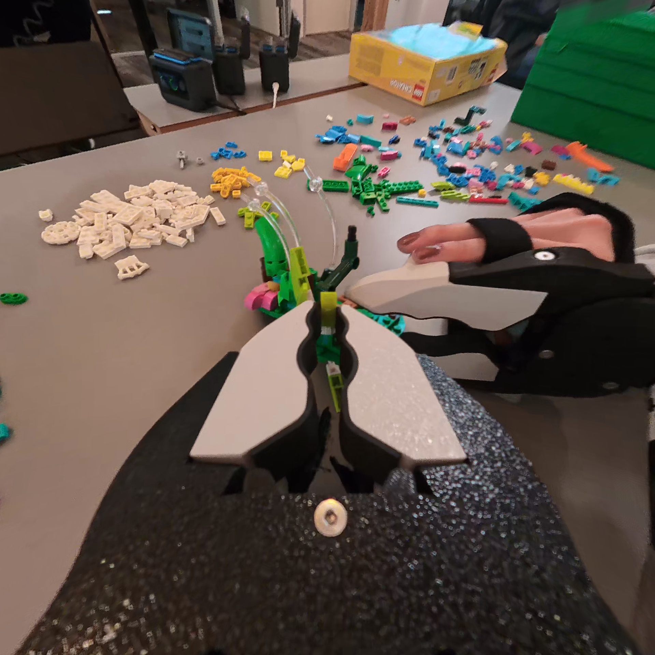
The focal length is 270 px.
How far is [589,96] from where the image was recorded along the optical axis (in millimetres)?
410

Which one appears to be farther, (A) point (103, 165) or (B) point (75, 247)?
(A) point (103, 165)

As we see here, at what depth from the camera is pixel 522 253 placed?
4.70 inches

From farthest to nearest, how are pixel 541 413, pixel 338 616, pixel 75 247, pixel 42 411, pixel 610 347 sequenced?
pixel 75 247 > pixel 541 413 > pixel 42 411 > pixel 610 347 > pixel 338 616

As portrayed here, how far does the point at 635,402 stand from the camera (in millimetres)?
194

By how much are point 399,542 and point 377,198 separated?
326 millimetres

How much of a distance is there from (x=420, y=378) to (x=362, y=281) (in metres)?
0.077

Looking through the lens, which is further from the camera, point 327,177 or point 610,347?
point 327,177

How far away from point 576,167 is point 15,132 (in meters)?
0.757

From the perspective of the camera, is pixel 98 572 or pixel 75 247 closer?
pixel 98 572

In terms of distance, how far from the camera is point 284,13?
327.2 centimetres

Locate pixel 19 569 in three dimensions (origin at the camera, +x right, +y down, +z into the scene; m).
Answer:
(-0.137, 0.108, 0.123)

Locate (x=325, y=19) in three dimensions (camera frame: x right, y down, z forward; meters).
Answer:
(-0.020, -4.018, 3.590)

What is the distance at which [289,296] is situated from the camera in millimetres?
160

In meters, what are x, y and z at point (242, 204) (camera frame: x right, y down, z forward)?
(-0.090, -0.130, 0.291)

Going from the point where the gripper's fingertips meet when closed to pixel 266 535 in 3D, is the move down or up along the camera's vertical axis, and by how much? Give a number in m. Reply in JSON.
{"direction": "down", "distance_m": 0.045}

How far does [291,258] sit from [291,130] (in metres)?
0.354

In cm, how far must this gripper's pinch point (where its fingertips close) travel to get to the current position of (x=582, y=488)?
18.2

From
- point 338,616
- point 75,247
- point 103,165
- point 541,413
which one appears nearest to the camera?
point 338,616

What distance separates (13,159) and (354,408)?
557 millimetres

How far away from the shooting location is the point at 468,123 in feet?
1.485

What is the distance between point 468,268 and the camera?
12.5 cm

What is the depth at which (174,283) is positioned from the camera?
223mm

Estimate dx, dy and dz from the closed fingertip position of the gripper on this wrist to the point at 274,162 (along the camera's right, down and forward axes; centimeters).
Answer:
(-6.8, -19.8, 20.2)

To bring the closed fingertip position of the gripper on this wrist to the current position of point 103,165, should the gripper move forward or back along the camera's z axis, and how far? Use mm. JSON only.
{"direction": "forward", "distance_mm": 166}

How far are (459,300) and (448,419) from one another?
0.075 meters

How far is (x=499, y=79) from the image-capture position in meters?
1.371
